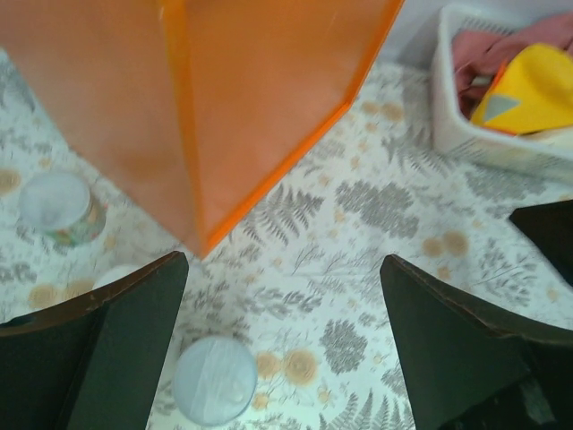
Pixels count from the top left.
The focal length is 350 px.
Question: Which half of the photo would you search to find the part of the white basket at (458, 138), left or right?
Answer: right

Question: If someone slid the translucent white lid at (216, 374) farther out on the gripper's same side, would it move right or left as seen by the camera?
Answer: left

